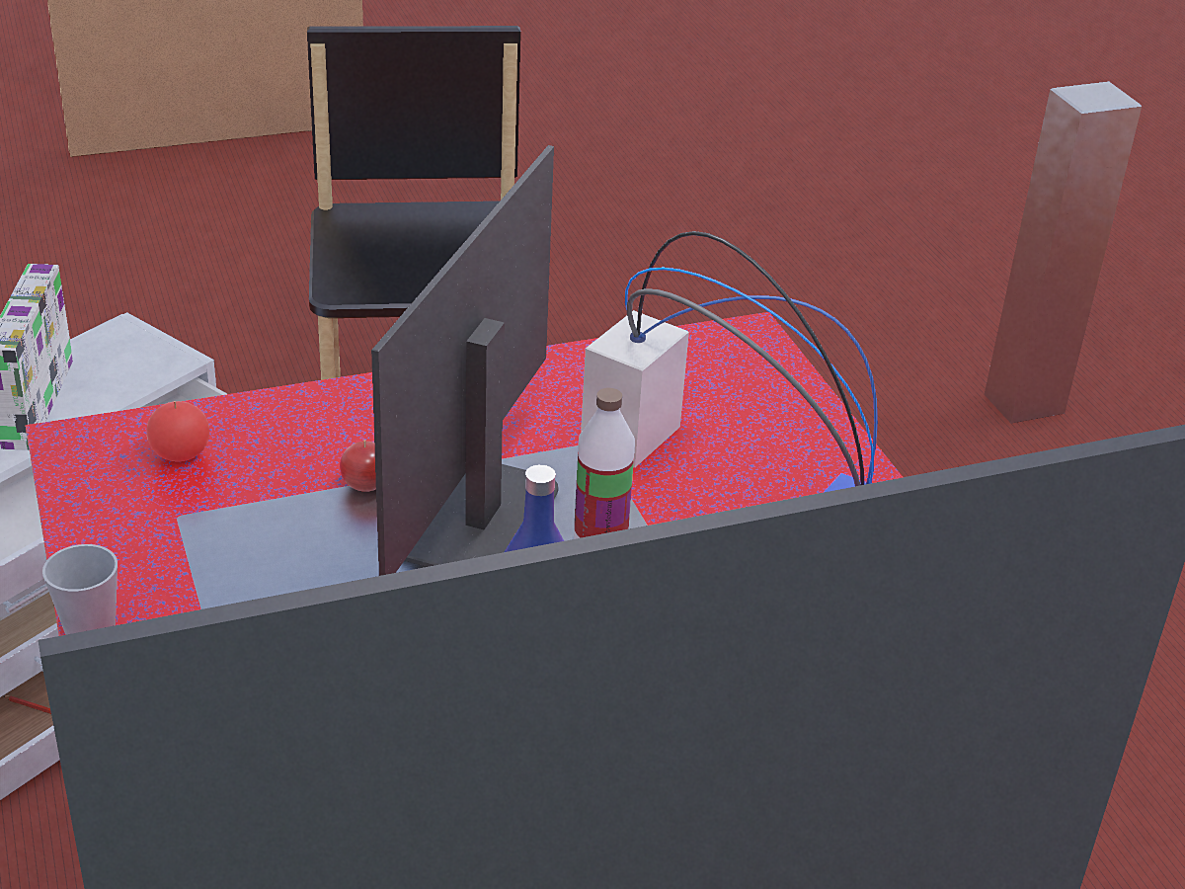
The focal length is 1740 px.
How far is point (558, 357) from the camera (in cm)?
248.9
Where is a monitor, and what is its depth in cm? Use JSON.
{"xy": [463, 387], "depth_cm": 202.7}
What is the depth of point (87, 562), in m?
1.977
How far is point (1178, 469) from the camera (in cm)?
167.9
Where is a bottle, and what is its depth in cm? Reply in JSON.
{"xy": [604, 469], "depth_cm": 205.7}
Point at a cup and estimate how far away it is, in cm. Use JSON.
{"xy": [83, 587], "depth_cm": 199.1}
